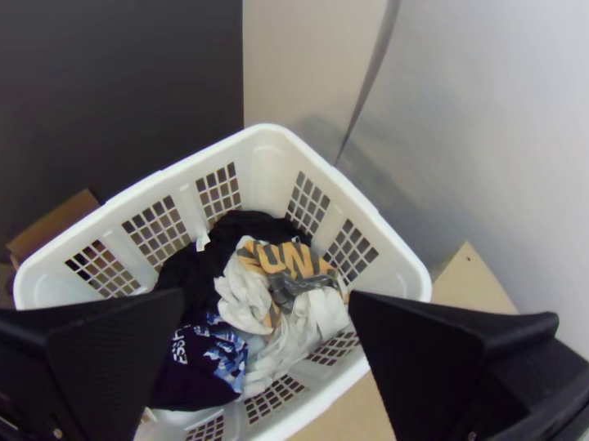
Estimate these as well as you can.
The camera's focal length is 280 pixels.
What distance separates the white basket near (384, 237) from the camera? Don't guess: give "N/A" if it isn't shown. 16.0 in
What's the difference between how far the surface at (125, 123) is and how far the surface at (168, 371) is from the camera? 17.8 in
